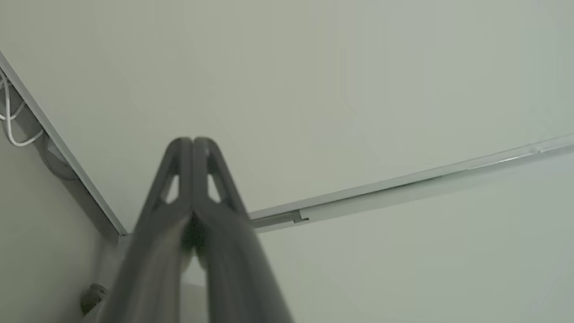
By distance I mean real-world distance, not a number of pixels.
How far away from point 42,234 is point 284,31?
61.5 cm

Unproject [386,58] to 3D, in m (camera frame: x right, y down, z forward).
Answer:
(0.175, -0.186, 0.751)

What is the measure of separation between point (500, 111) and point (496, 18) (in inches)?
7.87

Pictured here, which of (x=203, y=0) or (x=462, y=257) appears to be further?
(x=462, y=257)

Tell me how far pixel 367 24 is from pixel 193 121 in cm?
36.2

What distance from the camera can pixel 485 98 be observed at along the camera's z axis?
833mm

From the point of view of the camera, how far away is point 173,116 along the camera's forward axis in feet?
2.50

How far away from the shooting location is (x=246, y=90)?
2.470ft

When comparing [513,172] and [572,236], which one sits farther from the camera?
[572,236]

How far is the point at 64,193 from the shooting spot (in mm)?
854

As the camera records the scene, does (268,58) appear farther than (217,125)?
No

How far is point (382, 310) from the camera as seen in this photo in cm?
123.3

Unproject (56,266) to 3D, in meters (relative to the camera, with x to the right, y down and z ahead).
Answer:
(-0.465, 0.219, 0.768)

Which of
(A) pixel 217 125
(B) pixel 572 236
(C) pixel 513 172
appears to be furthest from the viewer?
(B) pixel 572 236

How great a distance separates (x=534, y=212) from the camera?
1.03 meters

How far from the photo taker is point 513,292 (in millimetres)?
1225

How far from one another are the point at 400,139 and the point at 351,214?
0.22m

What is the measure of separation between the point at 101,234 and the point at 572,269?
119.8 cm

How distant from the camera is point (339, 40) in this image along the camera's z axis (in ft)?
2.35

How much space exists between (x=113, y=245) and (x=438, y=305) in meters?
0.90

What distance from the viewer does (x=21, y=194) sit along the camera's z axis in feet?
2.33

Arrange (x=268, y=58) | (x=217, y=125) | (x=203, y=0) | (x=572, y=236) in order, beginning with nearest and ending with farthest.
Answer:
(x=203, y=0), (x=268, y=58), (x=217, y=125), (x=572, y=236)

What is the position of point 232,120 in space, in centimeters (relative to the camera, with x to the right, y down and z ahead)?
(-10.6, -8.2, 79.0)
